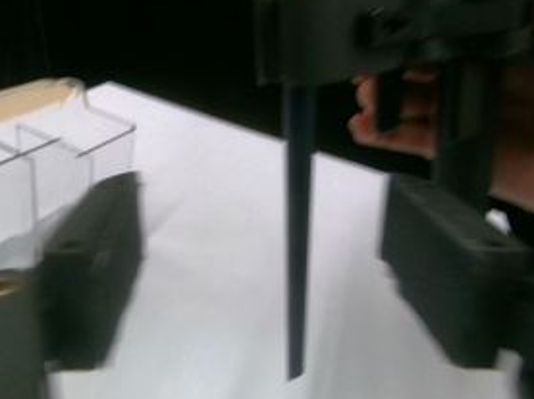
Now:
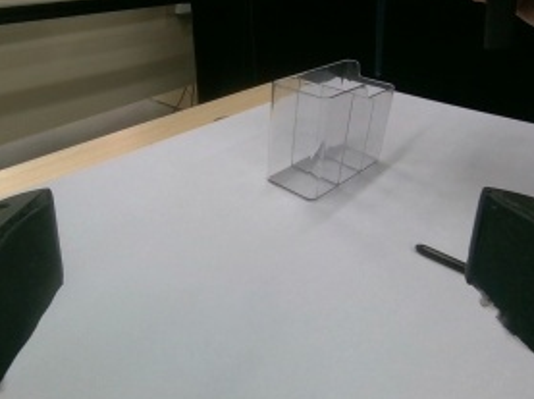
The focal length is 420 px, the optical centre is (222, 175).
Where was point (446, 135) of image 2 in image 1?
[228, 177]
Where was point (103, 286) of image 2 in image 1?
out of view
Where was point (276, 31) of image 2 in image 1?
[68, 13]
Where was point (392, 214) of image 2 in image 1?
[120, 357]
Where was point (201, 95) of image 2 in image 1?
out of view
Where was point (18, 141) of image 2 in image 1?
out of view
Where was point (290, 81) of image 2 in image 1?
out of view
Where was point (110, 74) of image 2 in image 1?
out of view
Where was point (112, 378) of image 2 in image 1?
out of view
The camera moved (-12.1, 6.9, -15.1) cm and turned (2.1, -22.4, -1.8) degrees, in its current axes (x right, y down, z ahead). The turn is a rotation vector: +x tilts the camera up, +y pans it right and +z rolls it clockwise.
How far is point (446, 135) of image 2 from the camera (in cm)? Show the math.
Same point in image 1: (228, 177)
Lens distortion: small
Without the rotation = (228, 177) rotated by (-2.1, 22.4, 1.8) degrees = (402, 196)
Disparity in y = 196 - 135 = 61 px
Pixels from centre = 196 - 175 = 21 px
Depth = (focal length * move down - pixels from centre * move ahead) / disparity = (420 * 6.9 - 21 * (-15.1)) / 61 = (2898 - (-317.1)) / 61 = 3215.1 / 61 = 52.7 cm
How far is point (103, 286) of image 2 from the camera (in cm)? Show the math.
Same point in image 1: out of view, so can't triangulate
Depth by eye ≈ 29.3 cm
